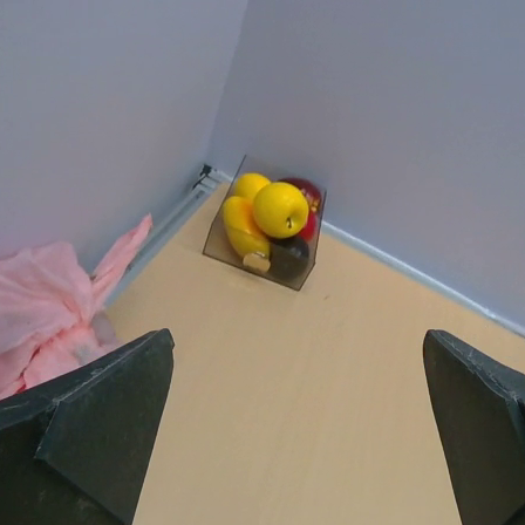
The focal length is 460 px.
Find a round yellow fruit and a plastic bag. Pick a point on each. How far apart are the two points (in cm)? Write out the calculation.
Round yellow fruit: at (280, 204), depth ≈ 65.2 cm
Plastic bag: at (22, 325), depth ≈ 35.8 cm
Difference in the image plane ≈ 23.4 cm
Depth difference = 65.2 − 35.8 = 29.4 cm
Straight-line distance = √(difference in the image plane² + depth difference²) = √(23.4² + 29.4²) = 37.6 cm
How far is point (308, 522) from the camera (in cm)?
48.6
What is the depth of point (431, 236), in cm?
84.5
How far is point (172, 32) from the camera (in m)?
0.495
